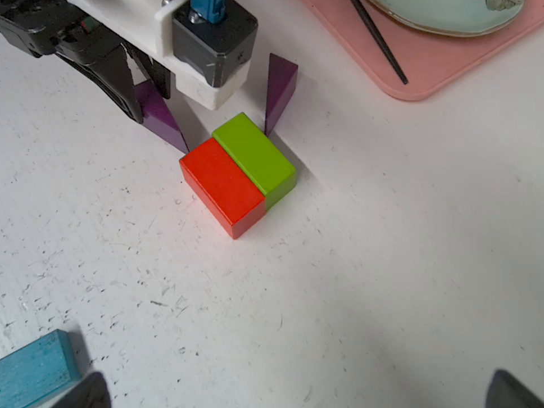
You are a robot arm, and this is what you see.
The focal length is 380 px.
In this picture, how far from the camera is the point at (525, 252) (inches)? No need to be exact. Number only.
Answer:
11
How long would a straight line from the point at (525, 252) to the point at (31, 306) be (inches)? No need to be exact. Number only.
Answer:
14
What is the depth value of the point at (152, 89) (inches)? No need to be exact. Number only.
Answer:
11
